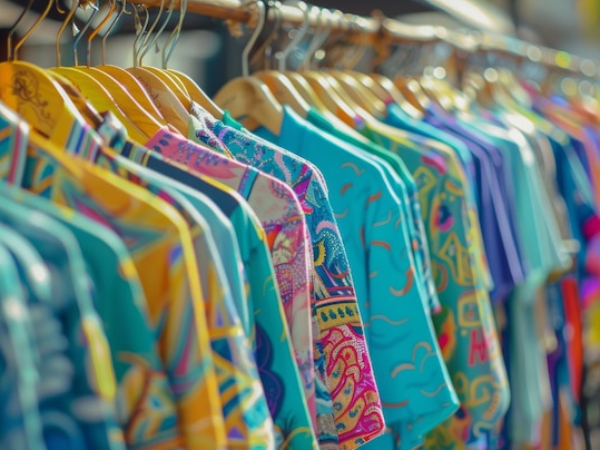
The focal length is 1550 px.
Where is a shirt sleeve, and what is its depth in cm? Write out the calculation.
Position in the image: (400, 323)
Edge pixels: (373, 189), (422, 434)
Apparent span = √((422 - 373)² + (434 - 189)²) = 250 px
Physical span ≈ 23.1 cm
Depth = focal length · physical span / apparent span = 1550 · 23.1 / 250 = 143.2 cm
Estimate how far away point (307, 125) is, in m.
1.48
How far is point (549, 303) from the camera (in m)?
2.03
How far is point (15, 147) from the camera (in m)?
1.09
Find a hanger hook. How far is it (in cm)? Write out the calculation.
Position in the image: (253, 38)
Edge pixels: (243, 76), (264, 3)
Apparent span = √((264 - 243)² + (76 - 3)²) = 76 px
Physical span ≈ 7.5 cm
Depth = focal length · physical span / apparent span = 1550 · 7.5 / 76 = 153.0 cm
